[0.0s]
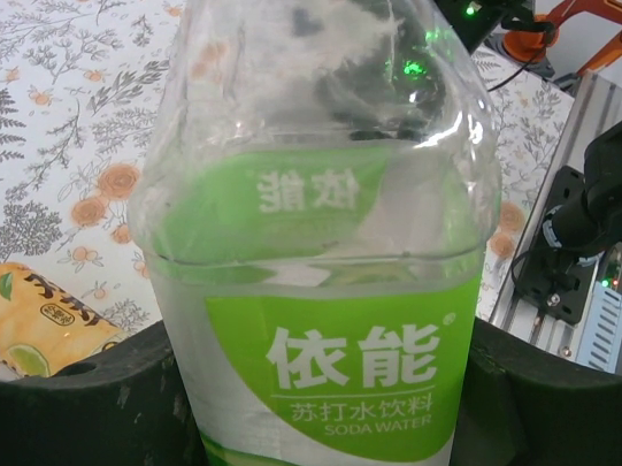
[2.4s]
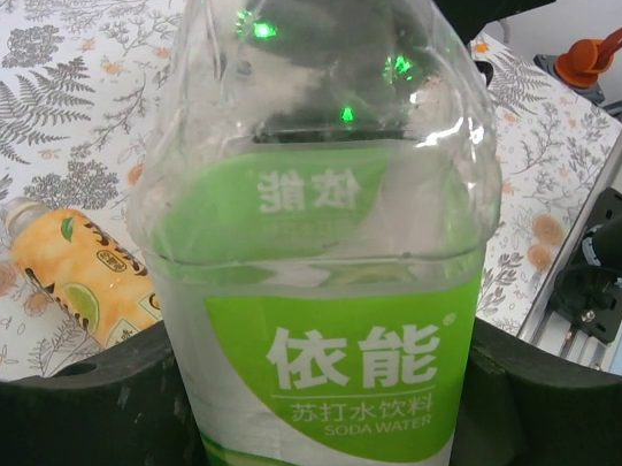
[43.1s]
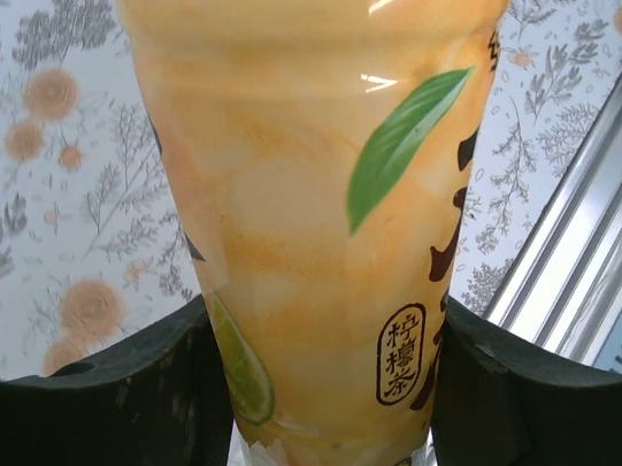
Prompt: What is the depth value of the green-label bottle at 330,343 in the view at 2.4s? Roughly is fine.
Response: 0.07 metres

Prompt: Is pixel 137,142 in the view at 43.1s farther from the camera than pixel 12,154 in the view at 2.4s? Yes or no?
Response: No

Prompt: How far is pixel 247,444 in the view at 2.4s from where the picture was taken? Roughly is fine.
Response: 0.08 metres

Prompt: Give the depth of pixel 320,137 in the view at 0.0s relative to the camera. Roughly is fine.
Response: 0.07 metres

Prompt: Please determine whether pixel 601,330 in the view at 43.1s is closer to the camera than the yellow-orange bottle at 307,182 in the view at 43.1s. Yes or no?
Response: No

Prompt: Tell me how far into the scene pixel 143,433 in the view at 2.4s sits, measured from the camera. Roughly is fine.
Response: 0.07 metres

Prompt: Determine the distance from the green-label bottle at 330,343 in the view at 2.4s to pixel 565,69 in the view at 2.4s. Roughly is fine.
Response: 0.77 metres

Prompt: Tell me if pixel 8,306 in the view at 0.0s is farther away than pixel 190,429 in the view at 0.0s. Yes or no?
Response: Yes

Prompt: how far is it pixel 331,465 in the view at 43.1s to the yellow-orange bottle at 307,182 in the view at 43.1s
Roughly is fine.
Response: 0.07 metres

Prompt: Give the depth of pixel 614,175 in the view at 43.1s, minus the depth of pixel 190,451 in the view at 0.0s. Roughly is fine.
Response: 0.27 metres

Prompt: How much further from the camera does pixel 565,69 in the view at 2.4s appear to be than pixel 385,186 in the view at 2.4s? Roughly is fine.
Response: 0.61 metres

